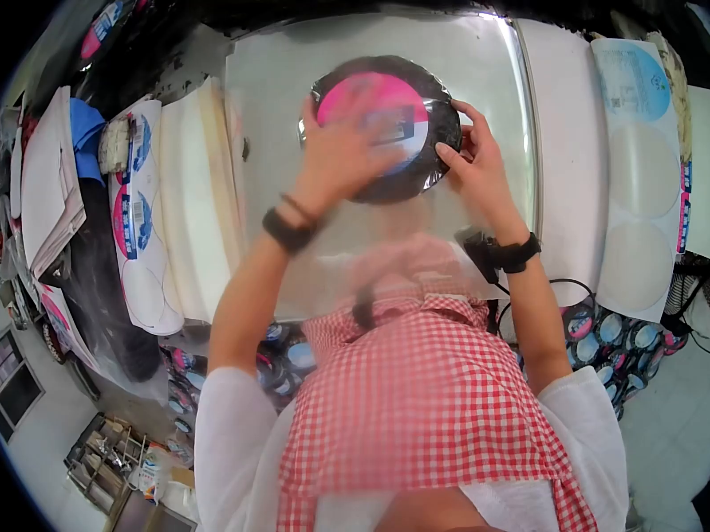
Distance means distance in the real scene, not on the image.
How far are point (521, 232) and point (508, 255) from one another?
0.037 meters

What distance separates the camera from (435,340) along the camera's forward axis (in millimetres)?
231

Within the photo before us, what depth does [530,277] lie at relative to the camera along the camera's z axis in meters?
0.274

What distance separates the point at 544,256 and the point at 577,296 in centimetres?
10.1

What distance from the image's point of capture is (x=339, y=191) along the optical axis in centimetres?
29.7

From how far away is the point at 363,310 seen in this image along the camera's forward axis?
14.94 inches

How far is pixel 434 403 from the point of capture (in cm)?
17.7

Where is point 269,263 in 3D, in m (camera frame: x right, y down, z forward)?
(-0.093, -0.003, 0.288)

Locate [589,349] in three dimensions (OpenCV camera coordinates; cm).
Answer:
(115.9, 41.9, 93.8)

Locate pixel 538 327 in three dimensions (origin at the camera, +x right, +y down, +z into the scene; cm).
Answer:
(21.8, 7.4, 26.9)

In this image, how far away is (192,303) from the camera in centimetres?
46.2

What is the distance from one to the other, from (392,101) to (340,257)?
0.333 meters

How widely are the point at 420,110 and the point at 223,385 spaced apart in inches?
14.61

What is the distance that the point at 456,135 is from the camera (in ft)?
0.952

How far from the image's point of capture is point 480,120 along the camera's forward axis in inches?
10.22

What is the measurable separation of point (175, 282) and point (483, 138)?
1.842ft

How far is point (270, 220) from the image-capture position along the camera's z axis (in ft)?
0.993
